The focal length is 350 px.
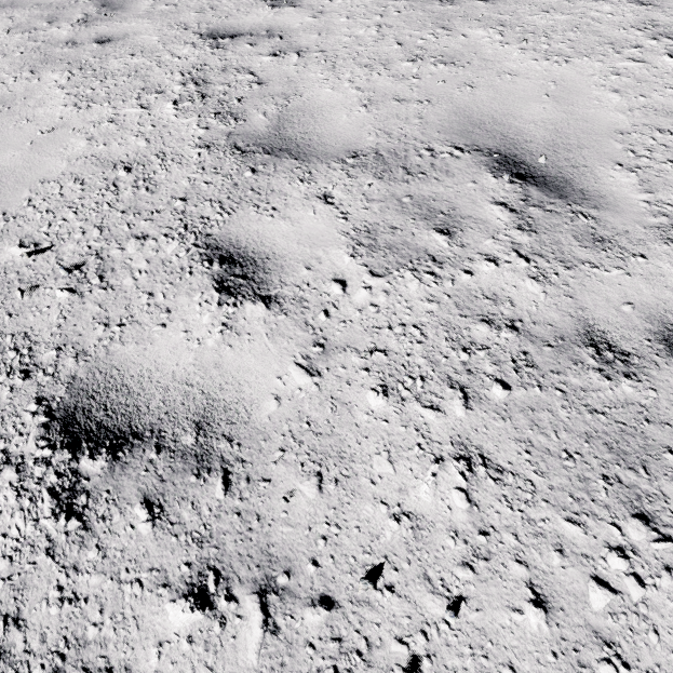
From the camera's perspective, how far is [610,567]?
121cm

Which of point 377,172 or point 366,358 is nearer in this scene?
point 366,358

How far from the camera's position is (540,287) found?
1.80 metres

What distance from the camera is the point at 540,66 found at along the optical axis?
2890 mm

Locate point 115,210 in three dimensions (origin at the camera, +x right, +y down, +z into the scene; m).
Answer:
(-1.50, -0.85, 2.34)

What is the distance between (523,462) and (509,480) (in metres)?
0.10

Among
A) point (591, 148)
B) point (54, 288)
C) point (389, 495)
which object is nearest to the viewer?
point (389, 495)

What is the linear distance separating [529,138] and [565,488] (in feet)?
7.52

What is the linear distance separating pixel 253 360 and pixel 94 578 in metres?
1.02

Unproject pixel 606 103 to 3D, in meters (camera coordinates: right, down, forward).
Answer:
(1.99, -1.72, 2.58)

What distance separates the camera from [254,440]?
1.50 m

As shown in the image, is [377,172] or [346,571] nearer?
[346,571]

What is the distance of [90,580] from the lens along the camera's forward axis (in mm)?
1275

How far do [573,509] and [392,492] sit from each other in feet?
2.20

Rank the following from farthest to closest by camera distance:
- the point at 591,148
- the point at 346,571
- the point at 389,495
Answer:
1. the point at 591,148
2. the point at 389,495
3. the point at 346,571

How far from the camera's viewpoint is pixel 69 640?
1.19m

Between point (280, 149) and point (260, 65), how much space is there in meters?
1.36

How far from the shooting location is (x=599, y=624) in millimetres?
1135

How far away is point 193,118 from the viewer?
2855mm

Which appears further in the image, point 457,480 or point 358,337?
point 358,337

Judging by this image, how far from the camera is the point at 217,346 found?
68.9 inches

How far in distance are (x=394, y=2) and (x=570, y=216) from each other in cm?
348

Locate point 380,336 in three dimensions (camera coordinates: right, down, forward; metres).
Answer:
(0.22, 0.00, 1.72)
